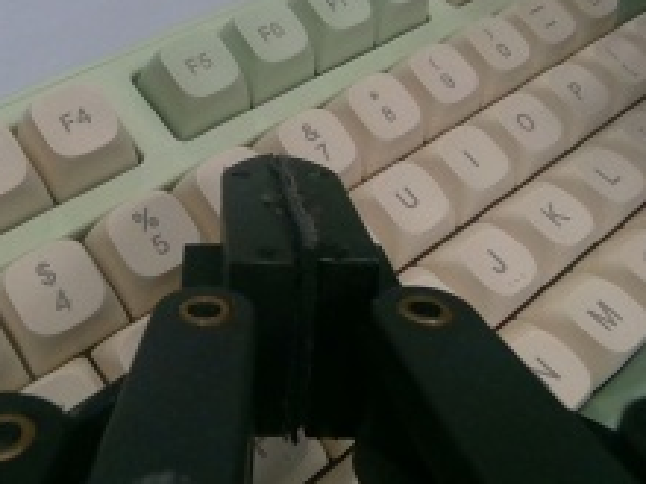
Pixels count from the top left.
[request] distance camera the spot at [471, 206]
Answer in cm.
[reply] 13.4 centimeters
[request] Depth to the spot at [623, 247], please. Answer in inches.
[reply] 5.4 inches
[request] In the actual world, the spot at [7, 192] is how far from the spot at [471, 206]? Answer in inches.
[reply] 3.5 inches
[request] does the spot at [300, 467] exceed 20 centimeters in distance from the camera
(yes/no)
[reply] No
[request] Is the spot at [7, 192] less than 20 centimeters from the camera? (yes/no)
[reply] Yes
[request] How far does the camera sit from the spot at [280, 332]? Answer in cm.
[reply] 7.6 centimeters
